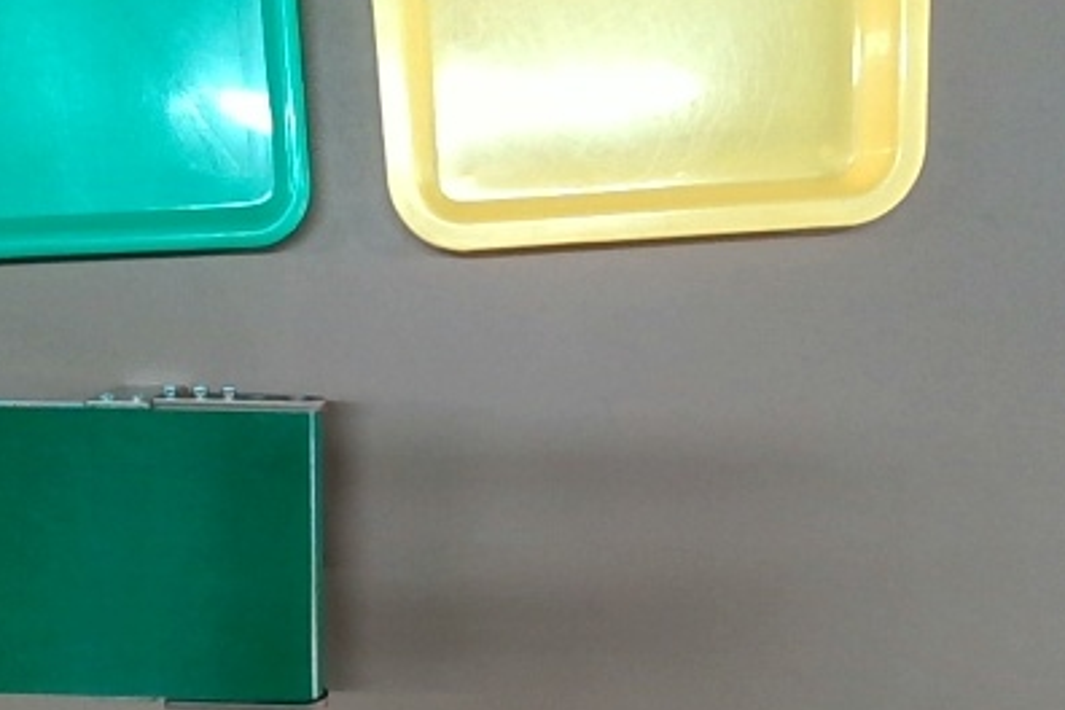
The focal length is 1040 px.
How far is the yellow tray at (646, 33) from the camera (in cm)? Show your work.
Actual size ≈ 26.7 cm
Opposite edges: (377, 41), (926, 41)
Apparent size = 926 - 377 = 549 px
Distance from the camera = focal length · actual size / apparent size = 1040 · 26.7 / 549 = 50.6 cm
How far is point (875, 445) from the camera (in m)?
0.565
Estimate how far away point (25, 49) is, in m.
0.531
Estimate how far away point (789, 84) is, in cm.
52.6
